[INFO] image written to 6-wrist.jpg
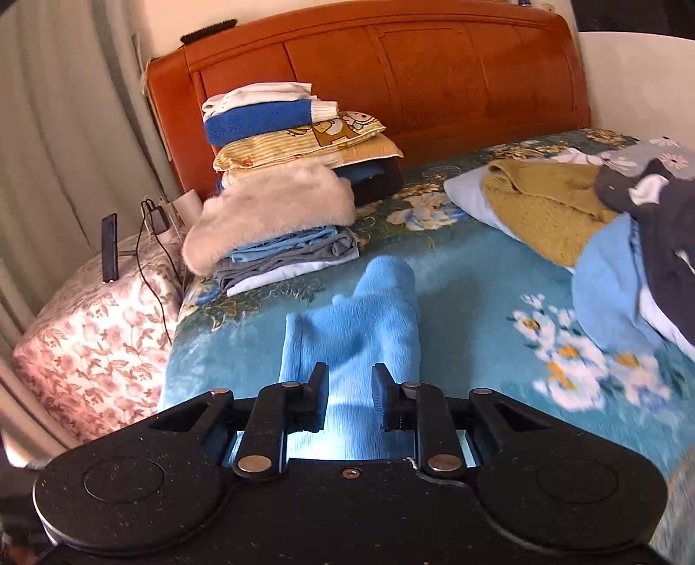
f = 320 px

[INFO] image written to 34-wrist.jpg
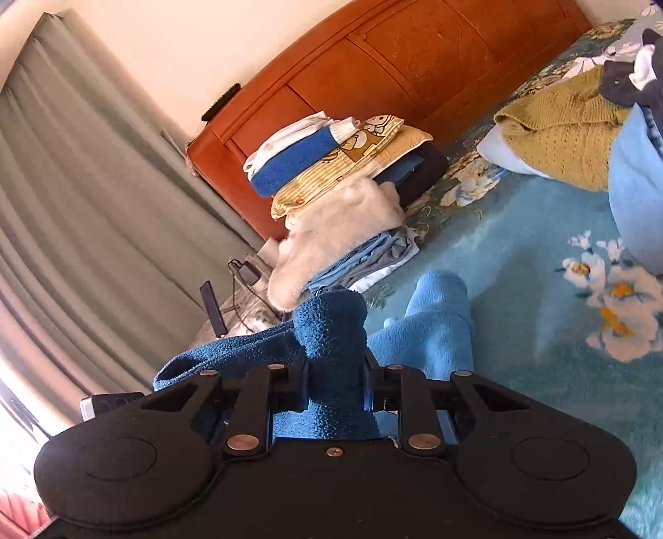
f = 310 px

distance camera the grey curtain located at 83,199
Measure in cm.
around 104.3 centimeters

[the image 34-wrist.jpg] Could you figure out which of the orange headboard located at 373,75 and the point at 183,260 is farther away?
the point at 183,260

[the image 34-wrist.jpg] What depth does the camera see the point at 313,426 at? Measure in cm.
around 10.8 centimeters

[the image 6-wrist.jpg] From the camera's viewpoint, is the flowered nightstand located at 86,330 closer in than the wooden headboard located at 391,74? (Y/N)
Y

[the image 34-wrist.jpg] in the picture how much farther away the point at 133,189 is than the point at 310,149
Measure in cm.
around 35.1 centimeters

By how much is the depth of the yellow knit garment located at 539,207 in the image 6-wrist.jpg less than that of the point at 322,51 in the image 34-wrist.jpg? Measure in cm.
40.4 centimeters

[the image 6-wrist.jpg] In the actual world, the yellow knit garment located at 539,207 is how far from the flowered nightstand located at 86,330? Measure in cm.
around 94.0 centimeters

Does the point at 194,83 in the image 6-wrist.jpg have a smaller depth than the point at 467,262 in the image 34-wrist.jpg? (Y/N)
N

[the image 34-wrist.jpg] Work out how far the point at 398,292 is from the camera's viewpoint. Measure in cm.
around 51.3 centimeters

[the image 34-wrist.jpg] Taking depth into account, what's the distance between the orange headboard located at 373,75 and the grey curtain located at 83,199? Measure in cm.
around 134.2 centimeters

